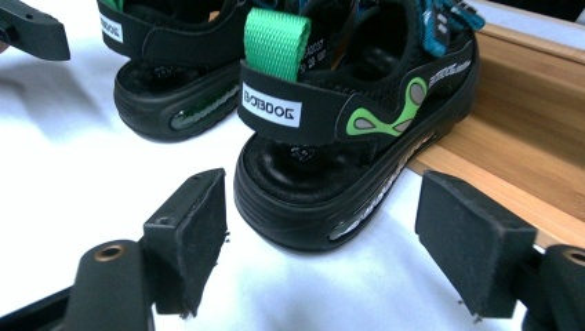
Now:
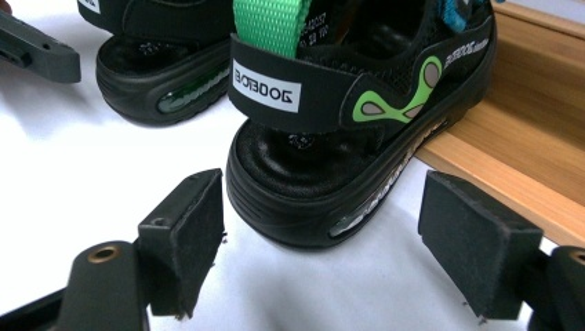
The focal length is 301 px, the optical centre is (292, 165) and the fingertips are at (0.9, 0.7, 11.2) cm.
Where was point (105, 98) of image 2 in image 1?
[122, 117]
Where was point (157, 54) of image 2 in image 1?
[170, 76]
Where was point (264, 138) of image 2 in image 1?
[268, 151]
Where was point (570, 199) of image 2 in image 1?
[551, 205]
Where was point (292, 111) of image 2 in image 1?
[294, 126]
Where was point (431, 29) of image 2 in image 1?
[414, 55]
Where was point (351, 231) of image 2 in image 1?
[348, 235]
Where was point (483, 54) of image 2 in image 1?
[466, 74]
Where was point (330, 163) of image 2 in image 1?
[328, 173]
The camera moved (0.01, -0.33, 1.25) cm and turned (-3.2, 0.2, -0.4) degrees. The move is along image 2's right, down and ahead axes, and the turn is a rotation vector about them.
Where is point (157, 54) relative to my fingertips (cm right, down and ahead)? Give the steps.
In image 1: (170, 76)
Lens distortion: small, but the point shifts too little to triangulate reliably
Estimated depth ≈ 17.3 cm
Right of the camera = (x - centre x) × depth / focal length = (157 - 292) × 17.3 / 301 = -7.8 cm
Down from the camera = (y - centre y) × depth / focal length = (54 - 165) × 17.3 / 301 = -6.4 cm
From the fingertips = (right, down, depth) - fingertips = (-7.8, -6.4, 17.3) - (0.9, 0.7, 11.2) = (-8.7, -7.1, 6.1) cm
Between the fingers? no
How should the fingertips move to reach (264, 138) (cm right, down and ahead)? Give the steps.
In image 1: (268, 151)
Lens distortion: small
Without the rotation = (268, 151) rotated by (3.2, -0.2, 0.4) degrees = (267, 134)
Shift in y = 134 - 138 = -4 px, too small to triangulate
Estimated depth ≈ 11.7 cm
Right of the camera = (x - centre x) × depth / focal length = (264 - 292) × 11.7 / 301 = -1.1 cm
Down from the camera = (y - centre y) × depth / focal length = (138 - 165) × 11.7 / 301 = -1.0 cm
From the fingertips = (right, down, depth) - fingertips = (-1.1, -1.0, 11.7) - (0.9, 0.7, 11.2) = (-2.0, -1.7, 0.5) cm
Between the fingers? maybe
